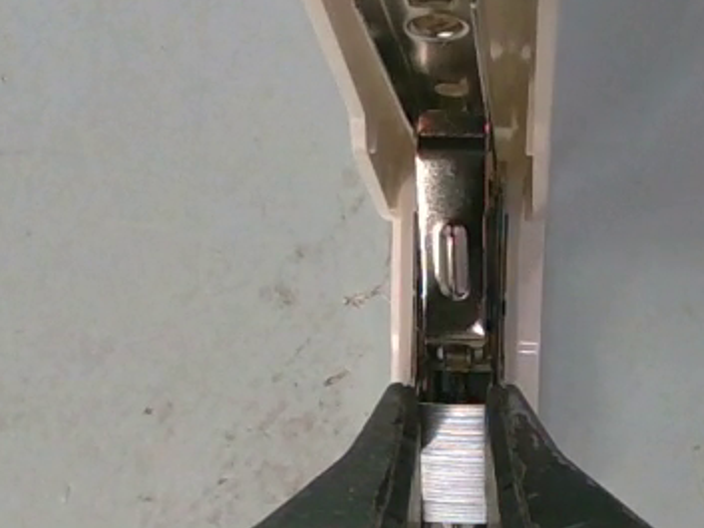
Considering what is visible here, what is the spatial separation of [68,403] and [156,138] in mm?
61

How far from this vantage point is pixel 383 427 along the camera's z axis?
0.395 ft

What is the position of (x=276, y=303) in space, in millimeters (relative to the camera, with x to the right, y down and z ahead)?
(-15, 9, 184)

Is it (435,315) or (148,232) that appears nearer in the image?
(435,315)

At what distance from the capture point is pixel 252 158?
182mm

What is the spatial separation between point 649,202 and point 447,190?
4.8 centimetres

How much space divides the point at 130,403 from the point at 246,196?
0.172 ft

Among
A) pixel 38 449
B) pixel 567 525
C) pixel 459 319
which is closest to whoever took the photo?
pixel 567 525

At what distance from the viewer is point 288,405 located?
0.607 ft

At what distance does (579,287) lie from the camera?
170 mm

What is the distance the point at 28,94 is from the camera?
19.1 cm

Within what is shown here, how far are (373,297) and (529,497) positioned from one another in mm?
91

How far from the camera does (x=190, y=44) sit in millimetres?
182

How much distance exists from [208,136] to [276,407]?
0.058 meters

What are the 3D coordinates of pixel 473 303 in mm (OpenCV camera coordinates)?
(22, 7, 150)

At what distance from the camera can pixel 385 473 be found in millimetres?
101

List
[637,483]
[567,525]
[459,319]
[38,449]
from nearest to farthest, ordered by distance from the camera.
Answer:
[567,525], [459,319], [637,483], [38,449]

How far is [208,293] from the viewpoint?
18.6cm

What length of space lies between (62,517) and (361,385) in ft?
0.247

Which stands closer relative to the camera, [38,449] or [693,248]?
[693,248]

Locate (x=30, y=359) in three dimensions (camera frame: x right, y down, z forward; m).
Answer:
(-0.069, 0.021, 0.196)

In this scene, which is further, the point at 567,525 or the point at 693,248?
the point at 693,248

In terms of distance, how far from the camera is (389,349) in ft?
0.589
